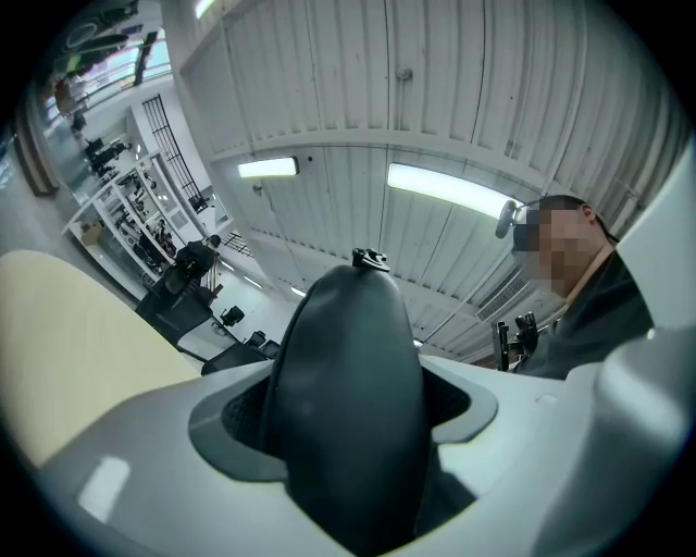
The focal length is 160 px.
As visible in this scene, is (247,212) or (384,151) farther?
(247,212)

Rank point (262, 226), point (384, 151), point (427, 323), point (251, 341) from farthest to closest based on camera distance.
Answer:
point (251, 341) → point (262, 226) → point (427, 323) → point (384, 151)

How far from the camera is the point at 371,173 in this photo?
5.173ft

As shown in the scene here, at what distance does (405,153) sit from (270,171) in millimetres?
1517

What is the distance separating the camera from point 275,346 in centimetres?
139.7

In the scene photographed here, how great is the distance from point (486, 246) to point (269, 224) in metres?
3.78

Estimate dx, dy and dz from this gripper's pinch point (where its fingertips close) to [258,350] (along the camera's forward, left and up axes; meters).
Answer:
(1.201, 0.813, -0.612)

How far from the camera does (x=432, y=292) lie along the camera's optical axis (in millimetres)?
2392

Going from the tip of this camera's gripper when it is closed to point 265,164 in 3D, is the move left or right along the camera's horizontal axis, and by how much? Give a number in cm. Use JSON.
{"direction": "left", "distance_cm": 97.5}

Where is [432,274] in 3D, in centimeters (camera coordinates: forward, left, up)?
(218.3, -121.1, 4.1)

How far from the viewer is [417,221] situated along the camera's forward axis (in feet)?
5.72

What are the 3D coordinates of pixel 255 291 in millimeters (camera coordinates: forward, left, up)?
(6078, 3697, -541)

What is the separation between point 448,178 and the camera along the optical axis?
3.167ft

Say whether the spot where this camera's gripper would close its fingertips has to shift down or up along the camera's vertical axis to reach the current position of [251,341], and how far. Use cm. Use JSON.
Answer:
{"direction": "down", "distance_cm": 209.5}

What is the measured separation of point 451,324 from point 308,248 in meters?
3.19

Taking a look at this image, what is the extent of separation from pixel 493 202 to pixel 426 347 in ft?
13.33

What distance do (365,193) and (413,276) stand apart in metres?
1.40

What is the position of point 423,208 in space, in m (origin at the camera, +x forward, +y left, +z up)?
(1.591, -0.818, 0.743)

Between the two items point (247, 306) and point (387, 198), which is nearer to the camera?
point (387, 198)

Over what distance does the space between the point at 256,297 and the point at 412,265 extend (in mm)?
5880

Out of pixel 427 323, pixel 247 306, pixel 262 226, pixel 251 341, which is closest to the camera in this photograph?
pixel 427 323

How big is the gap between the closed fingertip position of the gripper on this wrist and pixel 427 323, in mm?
3528

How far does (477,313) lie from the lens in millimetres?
1933

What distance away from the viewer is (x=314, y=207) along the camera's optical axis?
233.6cm

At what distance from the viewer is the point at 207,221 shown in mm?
6051

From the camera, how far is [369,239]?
7.573ft

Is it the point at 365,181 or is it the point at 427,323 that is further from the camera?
the point at 427,323
